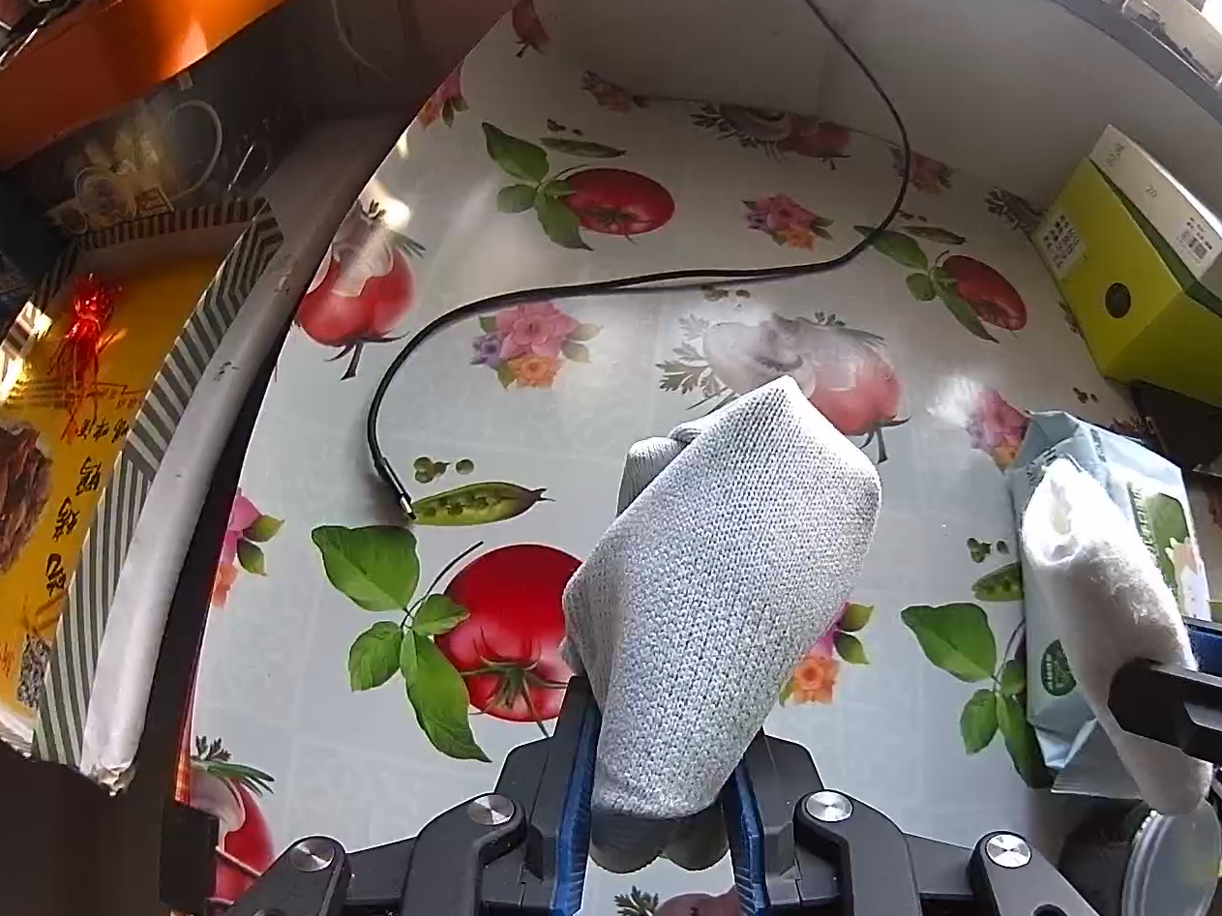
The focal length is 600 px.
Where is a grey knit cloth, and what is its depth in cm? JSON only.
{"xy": [728, 560], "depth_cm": 8.5}
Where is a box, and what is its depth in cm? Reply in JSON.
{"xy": [1130, 311], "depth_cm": 28.0}
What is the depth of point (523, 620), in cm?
21.8
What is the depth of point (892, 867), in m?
0.065
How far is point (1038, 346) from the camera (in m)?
0.315
